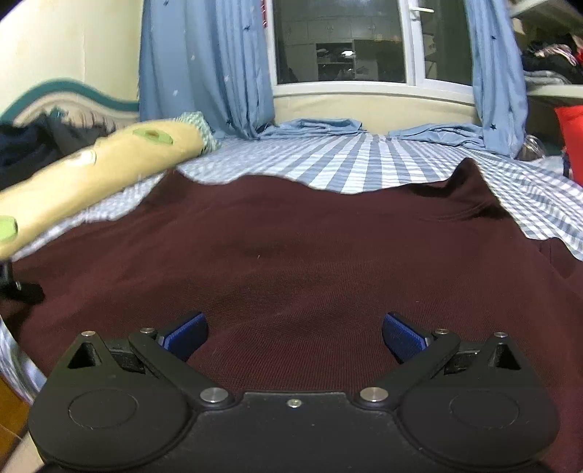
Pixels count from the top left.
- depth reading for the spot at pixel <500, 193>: 0.400m.
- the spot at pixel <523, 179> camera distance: 0.486m.
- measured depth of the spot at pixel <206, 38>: 1.127m.
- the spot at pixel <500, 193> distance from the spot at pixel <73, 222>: 0.829m.
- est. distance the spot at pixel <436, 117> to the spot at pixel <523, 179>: 0.892m.
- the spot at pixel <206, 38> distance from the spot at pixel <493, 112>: 1.541m.
